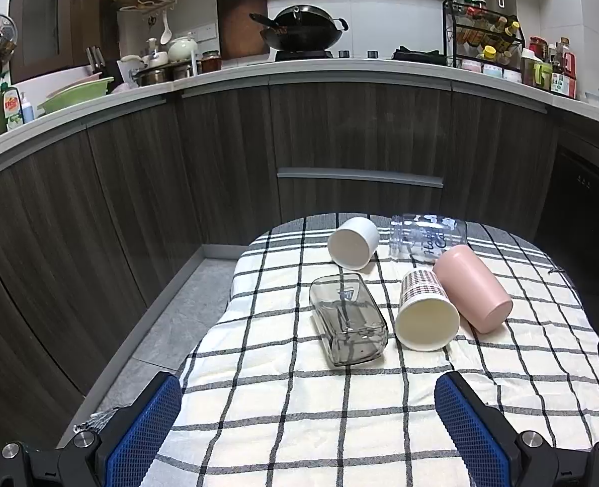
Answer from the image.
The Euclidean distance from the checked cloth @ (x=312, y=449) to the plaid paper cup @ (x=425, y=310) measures 18.3 cm.
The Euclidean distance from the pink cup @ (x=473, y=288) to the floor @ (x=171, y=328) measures 103.9 cm.
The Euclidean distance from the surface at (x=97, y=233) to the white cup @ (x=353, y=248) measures 73.8 cm.
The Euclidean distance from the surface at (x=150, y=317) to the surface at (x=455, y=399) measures 114.4 cm.
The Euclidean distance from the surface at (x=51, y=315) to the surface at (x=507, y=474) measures 88.2 cm.
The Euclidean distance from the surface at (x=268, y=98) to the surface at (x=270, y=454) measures 103.1 cm.
